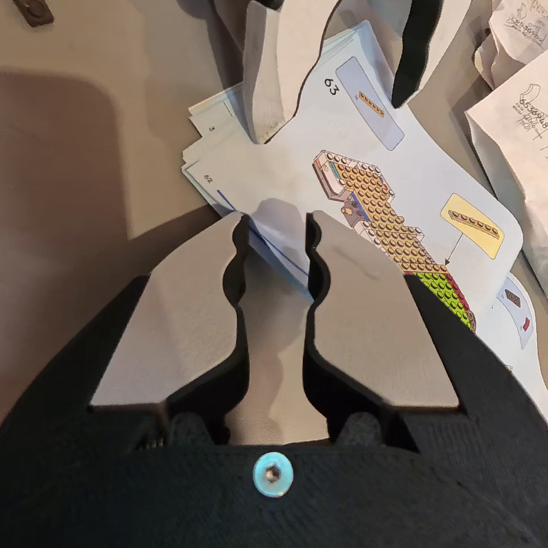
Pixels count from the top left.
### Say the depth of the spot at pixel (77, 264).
4.9 in.

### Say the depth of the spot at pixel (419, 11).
5.6 in.

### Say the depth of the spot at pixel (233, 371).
2.9 in.

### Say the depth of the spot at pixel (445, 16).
5.5 in.

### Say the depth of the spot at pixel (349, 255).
4.0 in.

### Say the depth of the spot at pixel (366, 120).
7.1 in.

